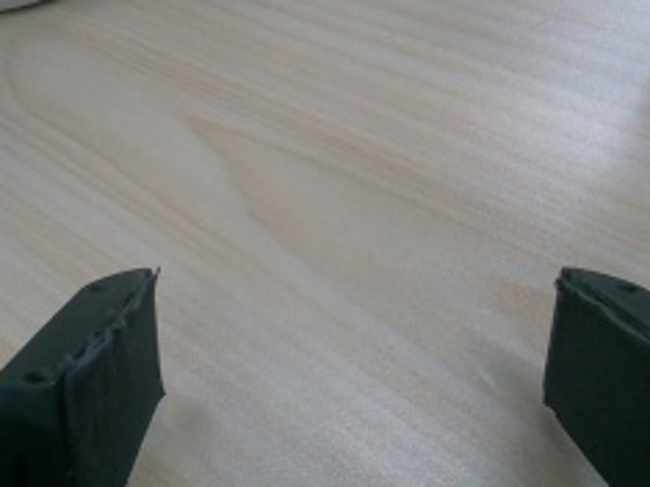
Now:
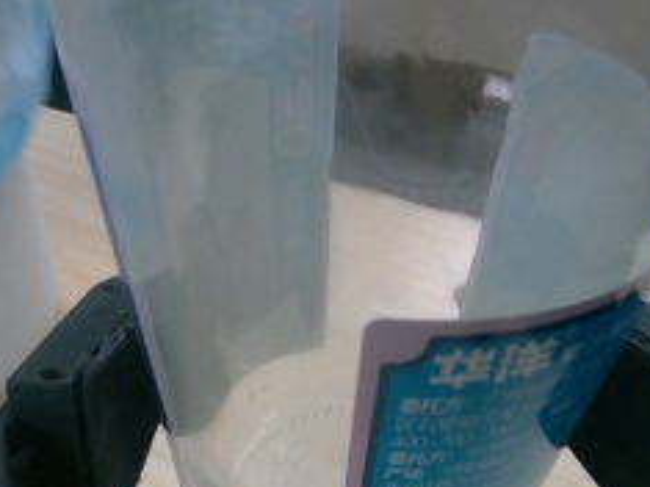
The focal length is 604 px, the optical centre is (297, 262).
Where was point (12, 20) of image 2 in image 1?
out of view
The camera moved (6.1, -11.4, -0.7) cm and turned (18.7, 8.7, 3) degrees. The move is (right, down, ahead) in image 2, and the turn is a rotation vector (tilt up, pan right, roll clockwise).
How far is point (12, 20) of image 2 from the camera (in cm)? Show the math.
Same point in image 1: out of view, so can't triangulate
Depth ≈ 17.9 cm
